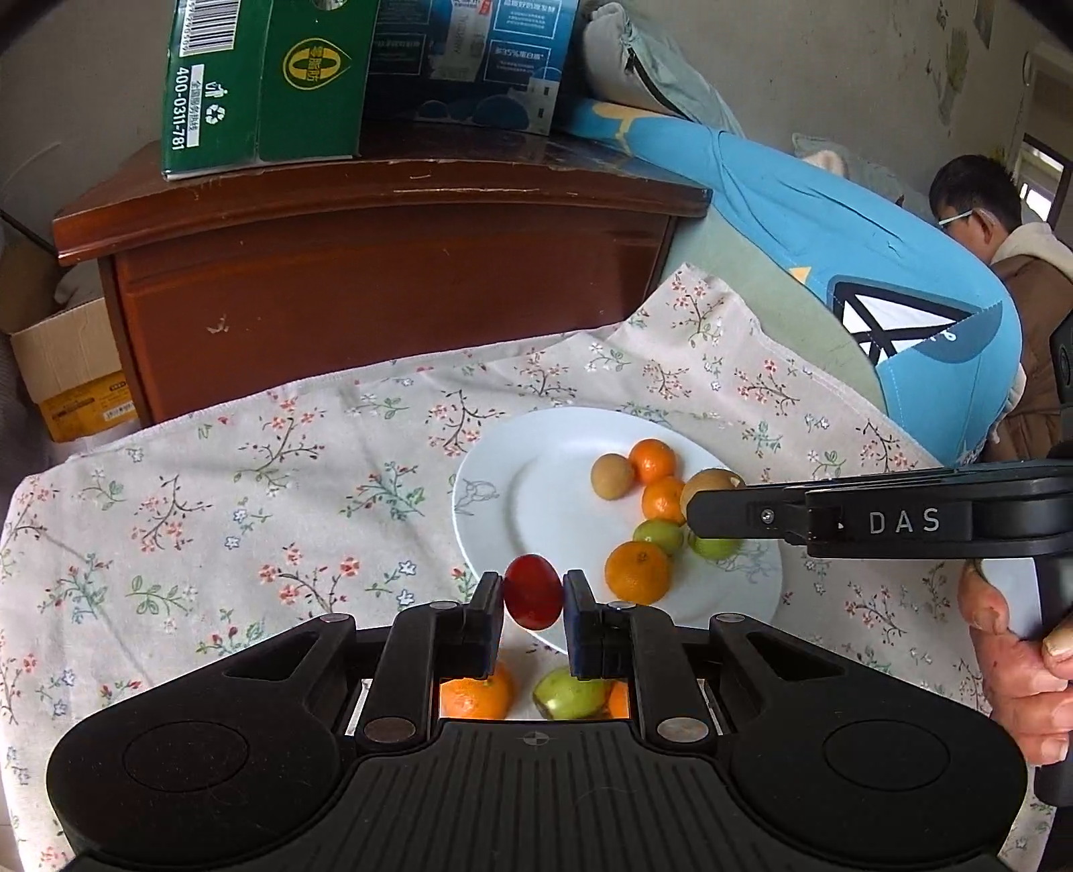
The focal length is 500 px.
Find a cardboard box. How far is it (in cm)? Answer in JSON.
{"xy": [266, 80], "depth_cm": 17.0}
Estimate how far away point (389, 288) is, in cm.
31.6
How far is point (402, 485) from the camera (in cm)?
29.3
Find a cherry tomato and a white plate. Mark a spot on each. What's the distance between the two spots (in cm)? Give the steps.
Cherry tomato: at (530, 582), depth ≈ 15.3 cm
White plate: at (523, 492), depth ≈ 29.8 cm
Gap across the image ≈ 2.1 cm
Depth gap = 29.8 − 15.3 = 14.5 cm
Total distance = √(gap across the image² + depth gap²) = √(2.1² + 14.5²) = 14.7 cm
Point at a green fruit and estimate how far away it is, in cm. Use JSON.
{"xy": [560, 697], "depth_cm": 19.7}
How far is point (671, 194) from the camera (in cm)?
36.4
